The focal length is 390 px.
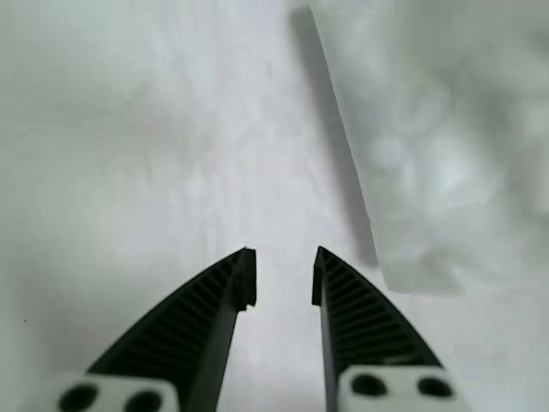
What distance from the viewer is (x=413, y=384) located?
7.4 centimetres

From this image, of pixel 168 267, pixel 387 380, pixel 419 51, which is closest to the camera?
pixel 387 380

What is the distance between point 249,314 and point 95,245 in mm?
90

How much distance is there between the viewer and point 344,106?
0.582 feet

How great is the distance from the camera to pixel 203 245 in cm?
20.2

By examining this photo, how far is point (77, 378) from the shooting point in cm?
7.5

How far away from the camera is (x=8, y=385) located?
0.24 metres

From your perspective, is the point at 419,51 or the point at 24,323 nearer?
the point at 419,51

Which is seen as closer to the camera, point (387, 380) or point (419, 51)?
point (387, 380)

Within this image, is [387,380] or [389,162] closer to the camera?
[387,380]

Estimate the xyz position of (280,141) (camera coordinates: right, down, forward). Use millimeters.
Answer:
(3, -31, 184)

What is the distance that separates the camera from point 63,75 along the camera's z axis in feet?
0.59

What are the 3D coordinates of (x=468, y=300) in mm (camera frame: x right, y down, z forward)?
(102, 50, 204)

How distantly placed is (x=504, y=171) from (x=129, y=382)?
181 millimetres

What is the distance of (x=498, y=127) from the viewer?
17.7 centimetres

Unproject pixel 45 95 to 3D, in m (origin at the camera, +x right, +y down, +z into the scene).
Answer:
(-0.108, -0.052, 0.184)

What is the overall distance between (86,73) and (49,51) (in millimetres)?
19

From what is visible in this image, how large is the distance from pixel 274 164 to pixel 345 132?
1.45 inches

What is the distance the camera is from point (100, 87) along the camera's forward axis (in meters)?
0.18

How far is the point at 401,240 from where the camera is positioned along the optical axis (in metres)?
0.20

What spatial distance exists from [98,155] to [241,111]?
0.244 feet

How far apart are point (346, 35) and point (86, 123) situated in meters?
0.13

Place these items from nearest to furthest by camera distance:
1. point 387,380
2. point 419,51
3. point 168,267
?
point 387,380, point 419,51, point 168,267
